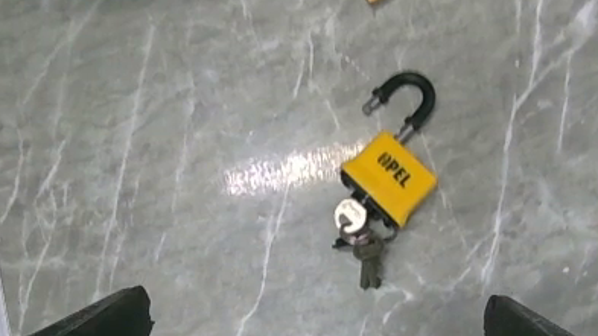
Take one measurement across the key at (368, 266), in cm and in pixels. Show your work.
Physical size ≈ 3.2 cm
Endpoints: (368, 236), (368, 288)
Apparent size = 288 − 236 = 52 px
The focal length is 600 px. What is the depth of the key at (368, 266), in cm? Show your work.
Distance from the camera = focal length × physical size ÷ apparent size = 600 × 3.2 ÷ 52 = 36.9 cm
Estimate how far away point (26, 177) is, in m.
0.39
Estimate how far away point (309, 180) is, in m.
0.37
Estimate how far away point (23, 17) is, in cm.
38.4
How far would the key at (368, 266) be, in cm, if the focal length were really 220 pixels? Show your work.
Distance from the camera = focal length × physical size ÷ apparent size = 220 × 3.2 ÷ 52 = 13.5 cm
